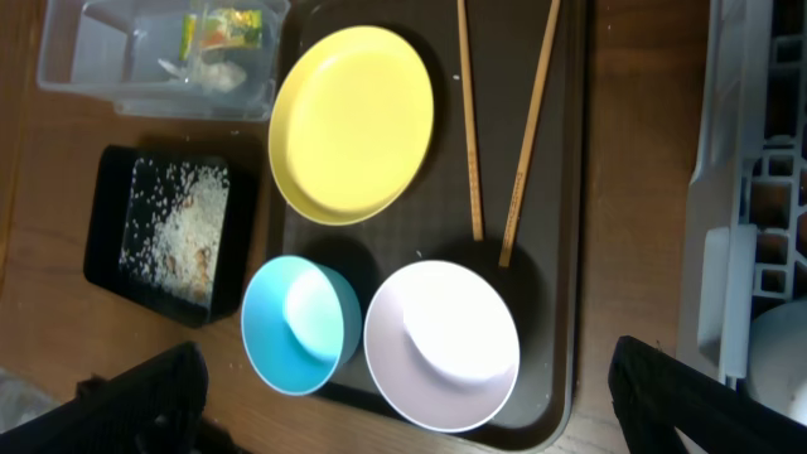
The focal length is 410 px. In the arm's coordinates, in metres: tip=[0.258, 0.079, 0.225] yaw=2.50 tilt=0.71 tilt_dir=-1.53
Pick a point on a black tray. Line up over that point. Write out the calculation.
Black tray: pixel (419, 231)
Where the gripper would land: (552, 301)
Error right in the picture ≈ -0.108 m
Error up in the picture ≈ 0.056 m
Picture right, in the arm's axes = (cos(yaw), sin(yaw)) = (cos(2.50), sin(2.50)) = (-0.801, 0.598)
Picture up, in the arm's axes = (-sin(yaw), cos(yaw)) = (-0.598, -0.801)
Move = error right × picture right + error up × picture up = -0.108 × (-0.801, 0.598) + 0.056 × (-0.598, -0.801) = (0.053, -0.109) m
Target = tip + move = (0.258, 0.079) + (0.053, -0.109) = (0.311, -0.030) m
Length of the move = √(0.053² + (-0.109)²) = 0.121 m
Lined up to begin with (within 0.02 m)? 0.121 ≥ 0.02, so no
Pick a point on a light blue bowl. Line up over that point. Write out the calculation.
Light blue bowl: pixel (295, 365)
Where the gripper would land: (552, 301)
Error right in the picture ≈ -0.231 m
Error up in the picture ≈ -0.068 m
Picture right, in the arm's axes = (cos(yaw), sin(yaw)) = (cos(2.50), sin(2.50)) = (-0.801, 0.598)
Picture up, in the arm's axes = (-sin(yaw), cos(yaw)) = (-0.598, -0.801)
Move = error right × picture right + error up × picture up = -0.231 × (-0.801, 0.598) + (-0.068) × (-0.598, -0.801) = (0.226, -0.084) m
Target = tip + move = (0.258, 0.079) + (0.226, -0.084) = (0.484, -0.005) m
Length of the move = √(0.226² + (-0.084)²) = 0.241 m
Lined up to begin with (within 0.02 m)? 0.241 ≥ 0.02, so no
